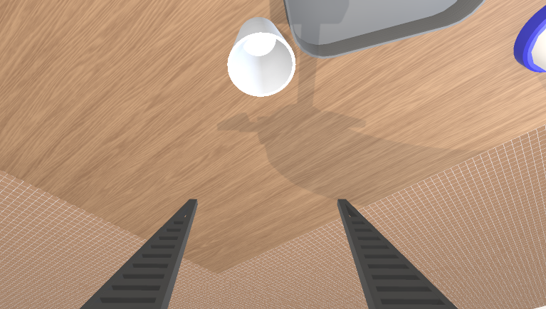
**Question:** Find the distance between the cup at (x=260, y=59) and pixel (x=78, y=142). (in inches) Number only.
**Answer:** 11.9

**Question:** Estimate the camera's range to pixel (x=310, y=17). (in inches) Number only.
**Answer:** 13.2

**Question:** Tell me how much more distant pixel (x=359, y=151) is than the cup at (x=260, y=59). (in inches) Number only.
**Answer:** 5.2

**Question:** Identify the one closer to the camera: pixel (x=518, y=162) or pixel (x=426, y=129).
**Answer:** pixel (x=426, y=129)

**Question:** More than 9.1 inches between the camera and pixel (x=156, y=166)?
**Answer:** Yep.

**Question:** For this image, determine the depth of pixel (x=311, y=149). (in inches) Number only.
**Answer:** 18.8

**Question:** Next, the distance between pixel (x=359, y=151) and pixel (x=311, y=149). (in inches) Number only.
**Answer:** 3.1

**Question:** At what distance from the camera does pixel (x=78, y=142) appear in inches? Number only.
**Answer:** 16.9

